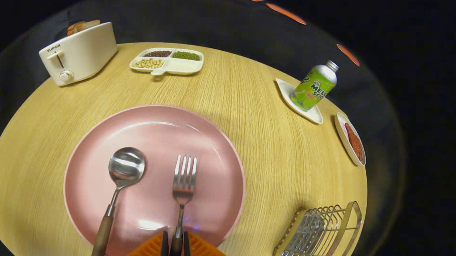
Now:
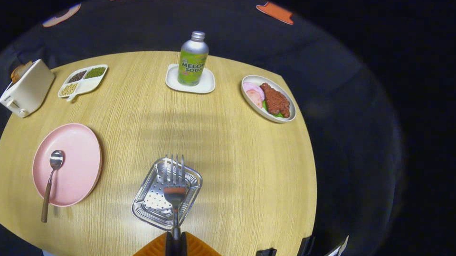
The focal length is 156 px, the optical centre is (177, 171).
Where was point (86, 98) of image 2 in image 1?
[180, 81]
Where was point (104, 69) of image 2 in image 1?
[199, 56]
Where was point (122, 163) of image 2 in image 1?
[257, 197]
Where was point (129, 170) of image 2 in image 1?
[266, 209]
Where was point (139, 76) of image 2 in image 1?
[248, 79]
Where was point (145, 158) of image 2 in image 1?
[284, 193]
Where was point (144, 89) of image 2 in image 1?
[262, 97]
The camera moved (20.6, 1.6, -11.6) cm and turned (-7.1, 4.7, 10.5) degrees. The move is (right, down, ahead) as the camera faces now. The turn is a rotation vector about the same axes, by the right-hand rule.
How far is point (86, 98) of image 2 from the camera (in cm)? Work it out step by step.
In image 1: (180, 81)
Lens distortion: too large to triangulate
Depth ≈ 33.9 cm
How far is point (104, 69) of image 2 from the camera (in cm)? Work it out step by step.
In image 1: (199, 56)
Lens distortion: too large to triangulate
Depth ≈ 35.6 cm
